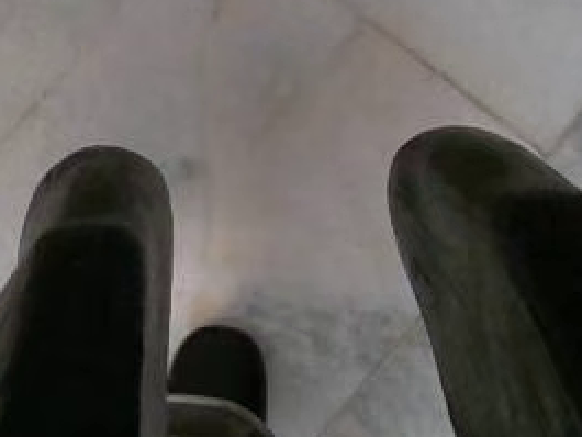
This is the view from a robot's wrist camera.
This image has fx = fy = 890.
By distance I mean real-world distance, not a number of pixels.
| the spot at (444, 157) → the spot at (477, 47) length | 597 mm. |
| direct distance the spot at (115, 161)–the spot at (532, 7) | 629 mm. |
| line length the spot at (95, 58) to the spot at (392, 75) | 221 mm. |
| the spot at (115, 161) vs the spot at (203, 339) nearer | The spot at (115, 161). |
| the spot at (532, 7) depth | 672 mm. |
